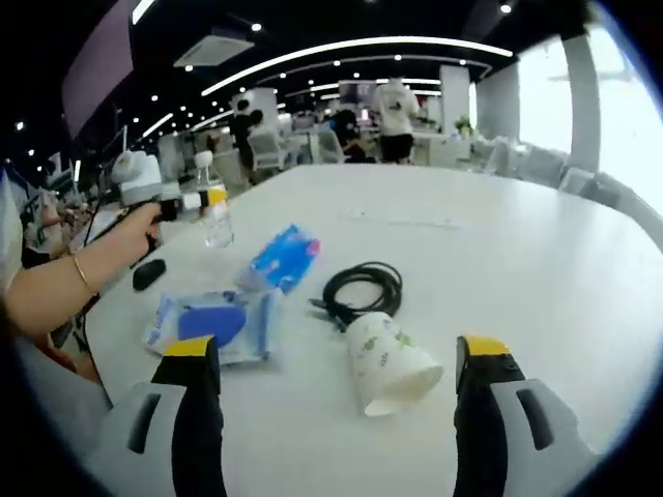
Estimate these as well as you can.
Which sits further from the lens, the blue packet at (x=283, y=257) or the paper cup at (x=391, y=362)? Answer: The blue packet
Do you know how wide the blue packet at (x=283, y=257) is? I need it in centimeters. Roughly is fine. Answer: Roughly 8cm
Where along the depth axis is the black mouse at (x=148, y=272), counting from the camera? I need it in centimeters. Roughly is fine. Answer: Roughly 34cm
please estimate depth for the white table at (x=497, y=238)
I need it in centimeters. Roughly is fine. Answer: Roughly 36cm
